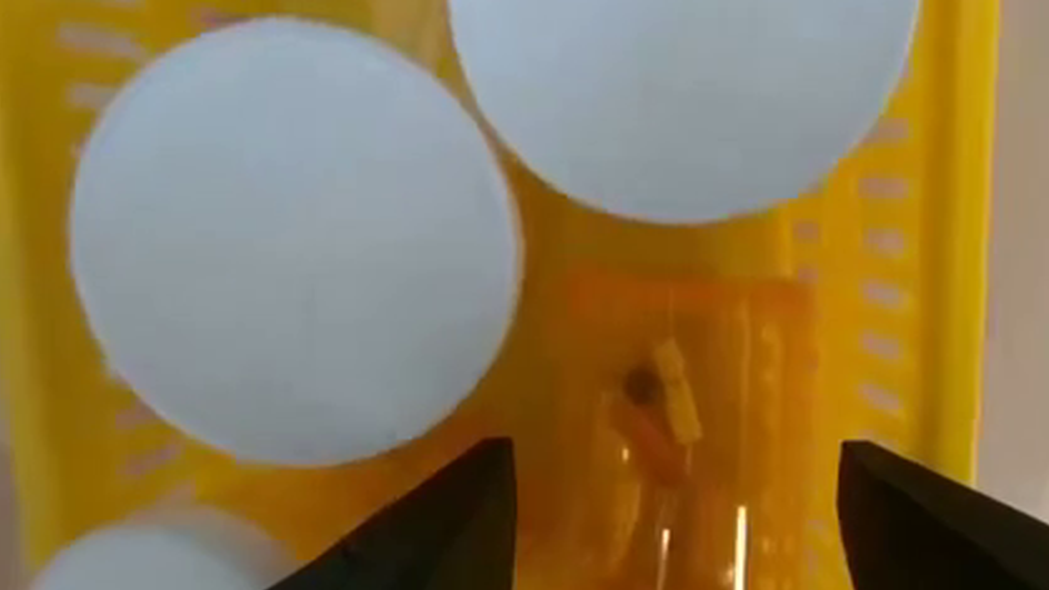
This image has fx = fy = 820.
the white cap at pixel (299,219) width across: 4.2 cm
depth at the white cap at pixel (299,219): 7.7 cm
